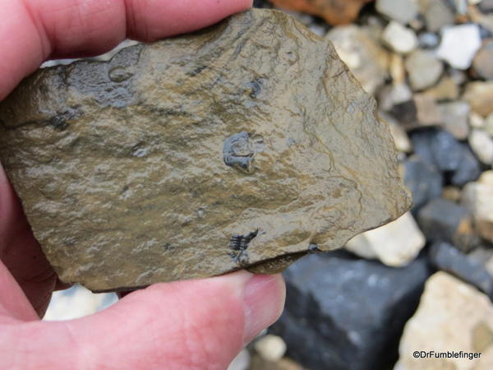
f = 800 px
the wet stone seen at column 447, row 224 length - 1 in
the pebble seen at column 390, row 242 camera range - 13 in
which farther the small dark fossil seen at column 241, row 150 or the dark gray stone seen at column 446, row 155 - the dark gray stone
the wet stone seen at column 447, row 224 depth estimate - 14 in
